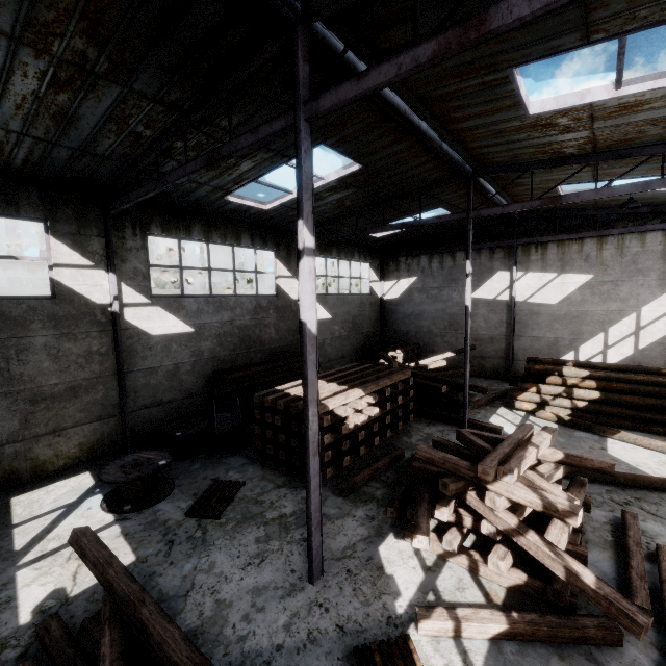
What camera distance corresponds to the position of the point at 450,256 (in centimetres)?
1931

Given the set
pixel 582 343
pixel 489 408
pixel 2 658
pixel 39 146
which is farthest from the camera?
pixel 582 343

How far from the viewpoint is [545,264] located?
16.5m

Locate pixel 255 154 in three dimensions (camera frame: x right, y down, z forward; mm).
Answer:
(-1983, -4564, 8516)

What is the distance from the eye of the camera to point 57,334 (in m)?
9.07

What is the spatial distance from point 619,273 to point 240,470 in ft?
57.4

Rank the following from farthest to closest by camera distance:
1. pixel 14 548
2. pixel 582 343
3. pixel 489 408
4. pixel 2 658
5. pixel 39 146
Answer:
pixel 582 343 > pixel 489 408 > pixel 39 146 > pixel 14 548 > pixel 2 658

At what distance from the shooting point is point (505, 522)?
17.4 ft

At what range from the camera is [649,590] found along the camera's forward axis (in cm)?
525

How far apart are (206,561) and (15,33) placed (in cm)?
867

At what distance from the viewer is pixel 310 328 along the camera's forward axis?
16.8 ft

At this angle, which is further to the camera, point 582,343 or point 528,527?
point 582,343

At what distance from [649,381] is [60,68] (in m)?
17.3

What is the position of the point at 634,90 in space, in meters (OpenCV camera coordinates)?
(5.51, -4.44, 6.09)

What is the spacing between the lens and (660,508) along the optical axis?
23.7 ft

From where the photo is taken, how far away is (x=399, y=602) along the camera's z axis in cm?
514

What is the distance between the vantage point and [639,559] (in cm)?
559

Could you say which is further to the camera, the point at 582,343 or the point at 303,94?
the point at 582,343

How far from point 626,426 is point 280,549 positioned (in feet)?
39.7

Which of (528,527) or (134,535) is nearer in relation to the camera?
(528,527)

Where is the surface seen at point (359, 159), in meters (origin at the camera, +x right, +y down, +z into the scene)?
(0.75, -4.88, 9.38)

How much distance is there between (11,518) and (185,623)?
217 inches

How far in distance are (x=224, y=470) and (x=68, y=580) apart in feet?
12.6
